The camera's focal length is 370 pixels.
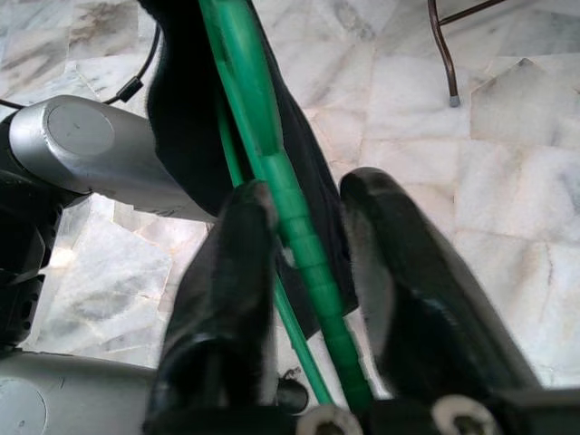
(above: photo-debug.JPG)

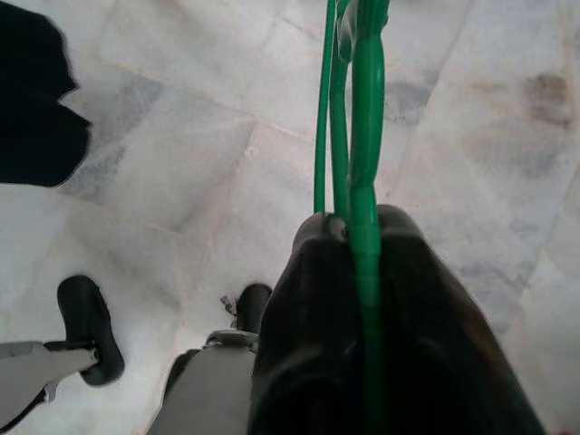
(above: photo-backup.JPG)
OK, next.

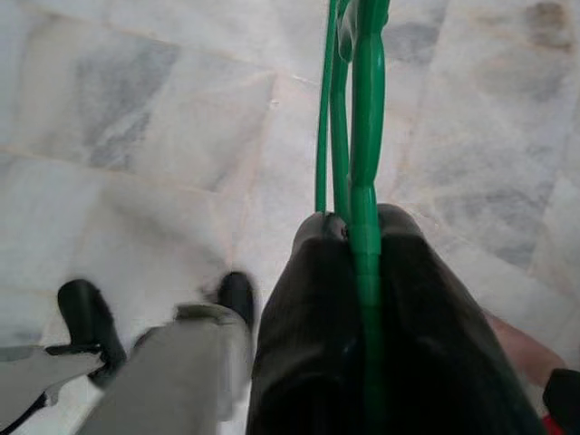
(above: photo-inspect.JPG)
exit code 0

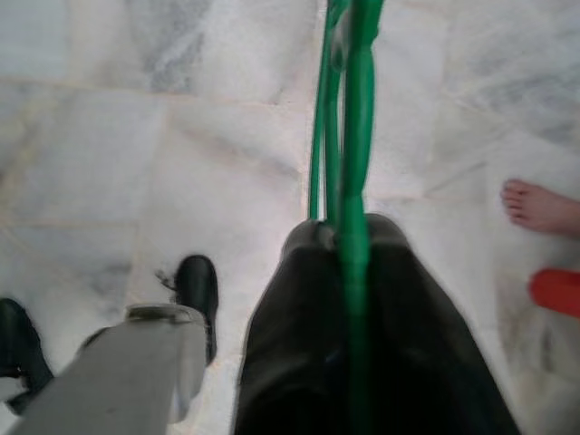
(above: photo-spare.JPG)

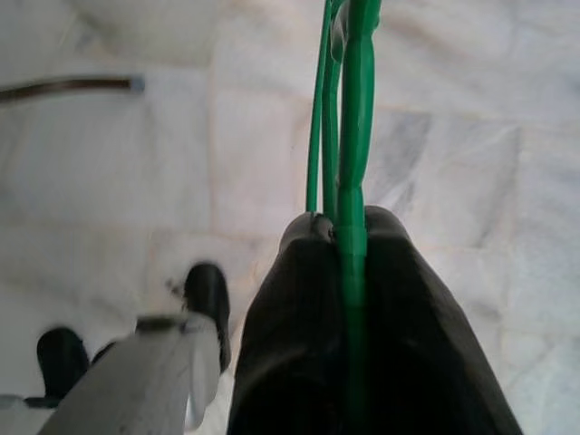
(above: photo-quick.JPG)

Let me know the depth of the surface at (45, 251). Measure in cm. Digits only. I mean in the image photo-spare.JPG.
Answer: 60.2
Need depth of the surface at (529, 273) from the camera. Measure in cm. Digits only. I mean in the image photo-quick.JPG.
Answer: 70.9
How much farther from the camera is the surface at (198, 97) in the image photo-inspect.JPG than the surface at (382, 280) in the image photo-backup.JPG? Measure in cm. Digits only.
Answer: 58.1
